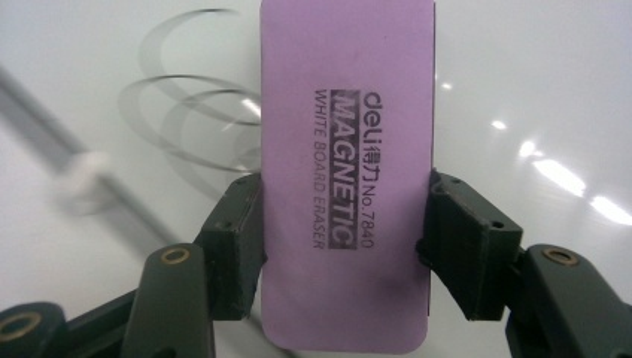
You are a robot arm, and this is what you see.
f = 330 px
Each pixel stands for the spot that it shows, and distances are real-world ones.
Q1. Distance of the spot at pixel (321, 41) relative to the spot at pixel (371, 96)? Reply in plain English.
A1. As the crow flies, the spot at pixel (371, 96) to the spot at pixel (321, 41) is 1.9 cm.

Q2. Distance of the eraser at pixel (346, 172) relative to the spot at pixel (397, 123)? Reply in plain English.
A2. As the crow flies, the spot at pixel (397, 123) to the eraser at pixel (346, 172) is 1.9 cm.

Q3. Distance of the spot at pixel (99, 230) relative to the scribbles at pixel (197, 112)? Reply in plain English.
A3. As the crow flies, the scribbles at pixel (197, 112) to the spot at pixel (99, 230) is 8.0 cm.

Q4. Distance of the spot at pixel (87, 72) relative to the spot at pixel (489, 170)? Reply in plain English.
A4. As the crow flies, the spot at pixel (489, 170) to the spot at pixel (87, 72) is 21.2 cm.

